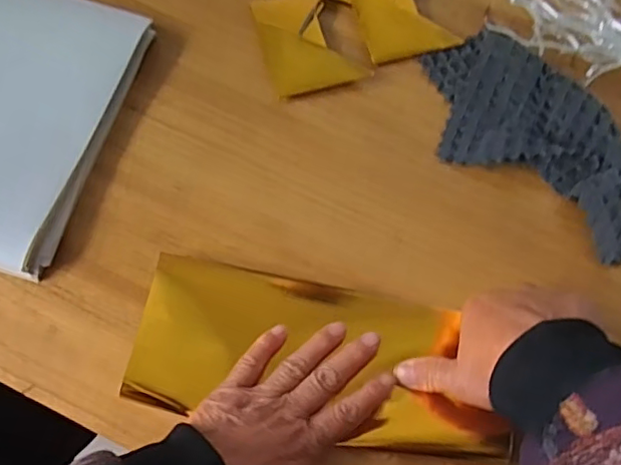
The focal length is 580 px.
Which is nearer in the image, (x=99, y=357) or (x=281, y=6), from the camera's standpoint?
(x=99, y=357)

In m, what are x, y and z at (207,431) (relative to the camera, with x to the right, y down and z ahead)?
(-0.059, 0.115, 0.323)

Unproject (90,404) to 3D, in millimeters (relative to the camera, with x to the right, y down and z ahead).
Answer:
(-141, 111, 364)

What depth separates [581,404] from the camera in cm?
24.8

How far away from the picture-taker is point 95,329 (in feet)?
1.264

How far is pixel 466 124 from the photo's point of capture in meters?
0.452

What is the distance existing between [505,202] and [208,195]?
220mm

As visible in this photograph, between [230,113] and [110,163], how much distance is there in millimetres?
97

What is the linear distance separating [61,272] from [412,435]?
0.859 feet

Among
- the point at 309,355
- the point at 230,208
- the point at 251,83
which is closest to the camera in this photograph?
the point at 309,355

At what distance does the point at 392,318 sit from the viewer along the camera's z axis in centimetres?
40.2

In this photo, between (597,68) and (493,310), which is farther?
(597,68)

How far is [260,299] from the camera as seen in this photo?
39.8 cm

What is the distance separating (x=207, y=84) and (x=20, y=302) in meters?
0.212

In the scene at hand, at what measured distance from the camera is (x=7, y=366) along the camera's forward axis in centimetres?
37.4

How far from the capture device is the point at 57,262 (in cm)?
40.0

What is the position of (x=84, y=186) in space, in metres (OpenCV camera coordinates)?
(-0.161, -0.031, 0.422)

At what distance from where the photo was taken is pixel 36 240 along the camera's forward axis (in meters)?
0.393

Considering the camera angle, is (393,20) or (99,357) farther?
(393,20)

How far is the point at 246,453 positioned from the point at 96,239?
18.9cm

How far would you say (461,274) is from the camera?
0.413 meters

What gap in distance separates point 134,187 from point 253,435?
0.666ft

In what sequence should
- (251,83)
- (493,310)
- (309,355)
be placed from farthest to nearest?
(251,83), (309,355), (493,310)
